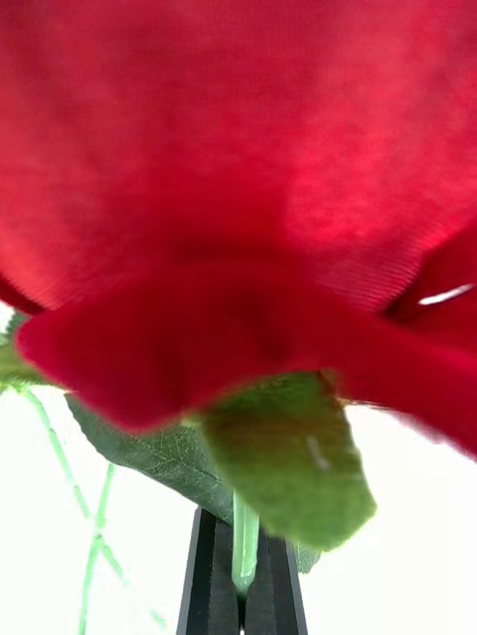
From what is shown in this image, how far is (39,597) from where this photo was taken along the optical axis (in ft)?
0.69

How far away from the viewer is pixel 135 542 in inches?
8.57

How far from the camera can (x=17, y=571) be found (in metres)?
0.20

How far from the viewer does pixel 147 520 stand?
0.723 feet

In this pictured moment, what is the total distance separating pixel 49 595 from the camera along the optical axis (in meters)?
0.22

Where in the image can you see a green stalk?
(244, 540)

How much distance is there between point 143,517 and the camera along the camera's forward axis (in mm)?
220

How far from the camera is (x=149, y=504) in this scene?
21.7 centimetres

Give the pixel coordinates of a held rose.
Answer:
(238, 198)
